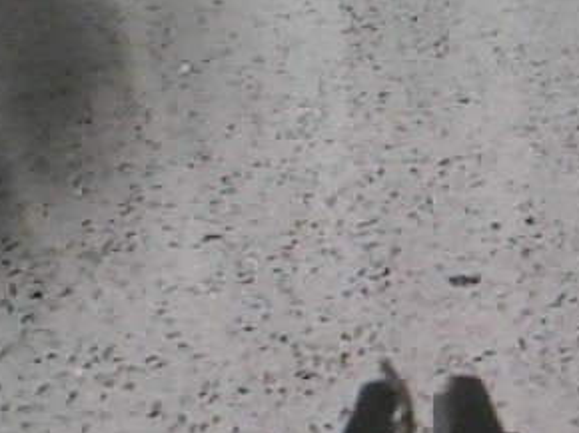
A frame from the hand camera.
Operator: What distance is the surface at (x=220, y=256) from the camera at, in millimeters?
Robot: 203 millimeters
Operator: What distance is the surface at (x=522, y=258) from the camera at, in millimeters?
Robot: 190 millimeters
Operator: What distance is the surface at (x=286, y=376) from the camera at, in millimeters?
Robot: 174 millimeters
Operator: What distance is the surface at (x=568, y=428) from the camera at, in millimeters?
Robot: 157 millimeters
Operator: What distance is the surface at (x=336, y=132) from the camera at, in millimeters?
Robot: 233 millimeters
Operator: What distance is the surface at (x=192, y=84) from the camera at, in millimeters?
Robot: 258 millimeters
